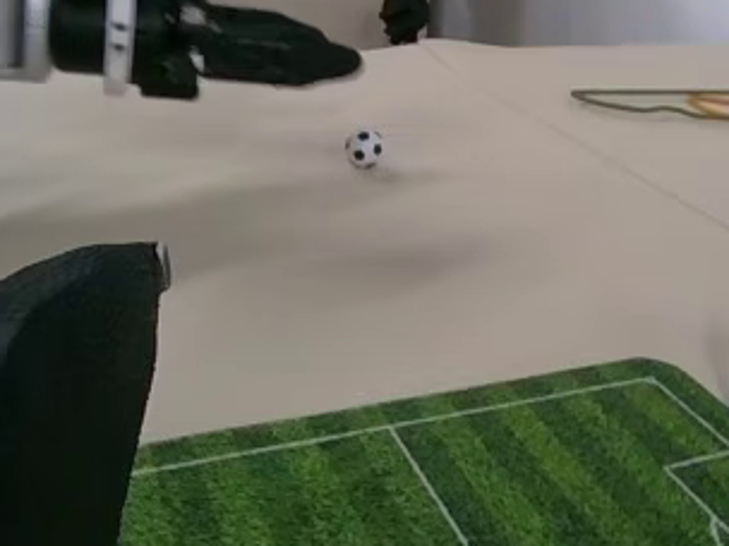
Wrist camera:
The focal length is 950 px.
Which one's further back, the spot at pixel x=159, y=1 or the spot at pixel x=617, y=530?
the spot at pixel x=159, y=1

I need the actual distance from the spot at pixel x=557, y=89 to the spot at pixel x=293, y=472, not the on-screen one. (in meters)
0.525 meters

Estimate depth: the spot at pixel x=181, y=41. (in meters)
0.454 meters

